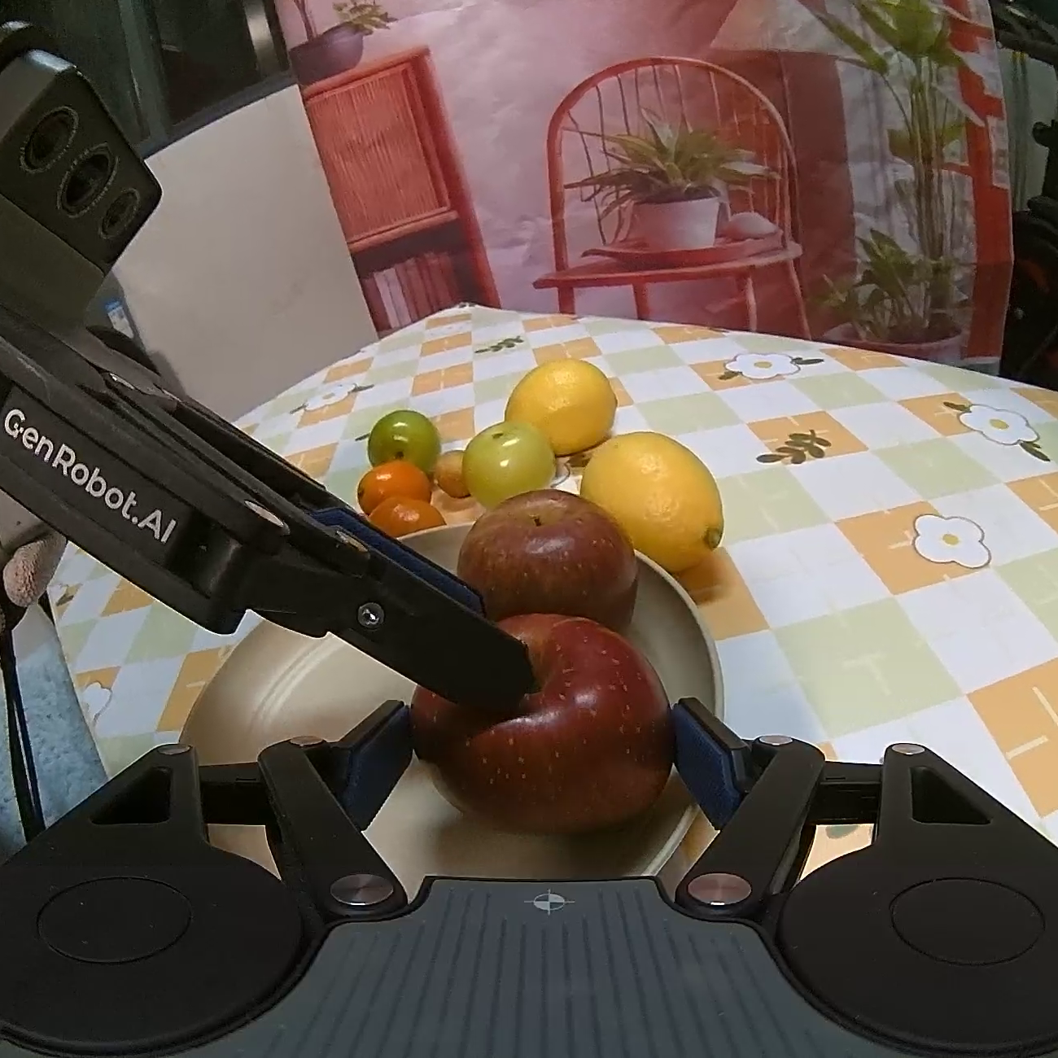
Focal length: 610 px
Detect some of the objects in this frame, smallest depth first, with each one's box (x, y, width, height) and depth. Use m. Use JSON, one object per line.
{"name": "yellow lemon", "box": [580, 432, 144, 142], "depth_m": 0.225}
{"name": "beige plate", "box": [182, 526, 542, 368], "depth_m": 0.238}
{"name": "small orange fruit", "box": [369, 496, 76, 43], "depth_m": 0.279}
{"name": "green round fruit", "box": [462, 422, 95, 87], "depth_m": 0.294}
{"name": "small orange fruit", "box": [356, 460, 76, 54], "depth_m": 0.310}
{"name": "yellow lemon", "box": [505, 360, 113, 96], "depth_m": 0.321}
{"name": "green round fruit", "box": [368, 409, 73, 65], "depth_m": 0.341}

